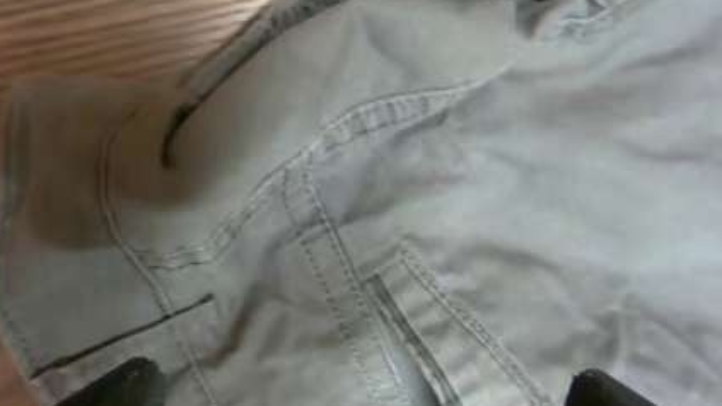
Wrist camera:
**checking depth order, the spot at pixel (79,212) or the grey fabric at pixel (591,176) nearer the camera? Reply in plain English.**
Should be the spot at pixel (79,212).

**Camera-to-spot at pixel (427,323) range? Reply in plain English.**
It's about 0.199 m away.

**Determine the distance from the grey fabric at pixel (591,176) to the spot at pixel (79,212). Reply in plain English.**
0.175 m or so.

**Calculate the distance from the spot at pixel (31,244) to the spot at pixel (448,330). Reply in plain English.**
That's roughly 0.138 m.

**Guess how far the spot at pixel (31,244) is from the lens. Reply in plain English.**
The spot at pixel (31,244) sits about 0.165 m away.

